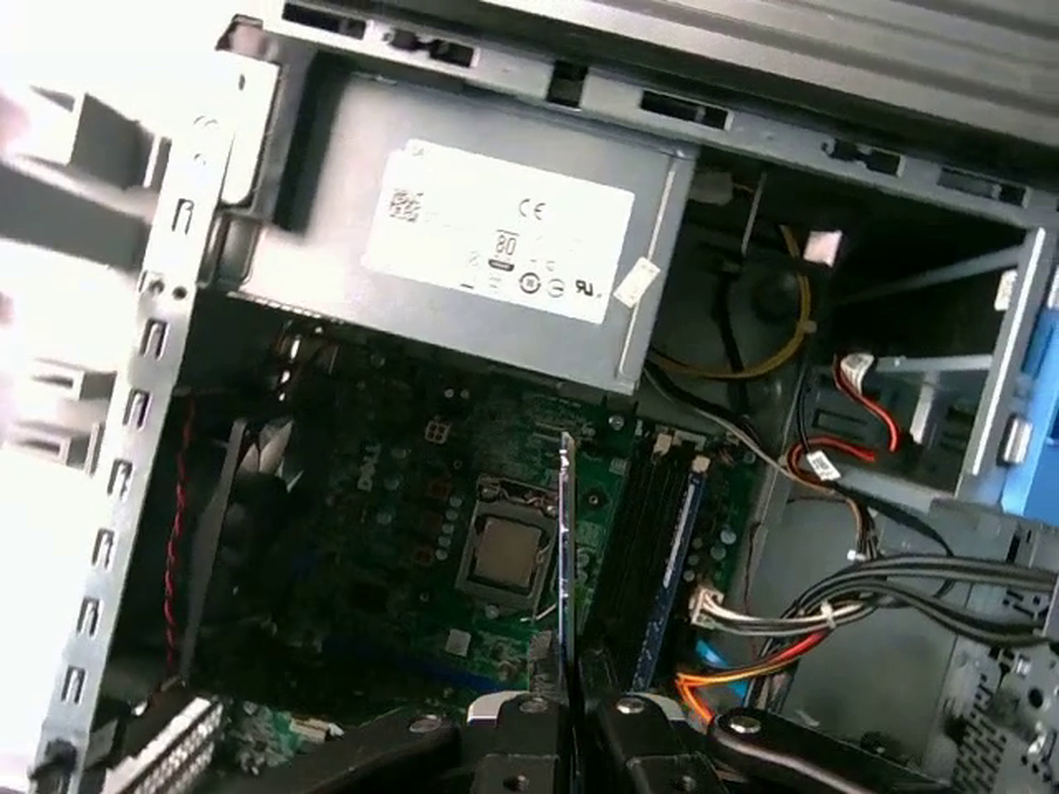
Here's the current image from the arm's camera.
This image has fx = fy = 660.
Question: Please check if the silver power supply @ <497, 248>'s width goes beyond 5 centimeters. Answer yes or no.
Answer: yes

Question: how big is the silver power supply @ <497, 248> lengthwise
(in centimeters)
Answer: The real-world length of the silver power supply @ <497, 248> comes to approximately 12 centimeters.

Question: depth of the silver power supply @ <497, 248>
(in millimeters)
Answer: The camera is separated from the silver power supply @ <497, 248> by 207 millimeters.

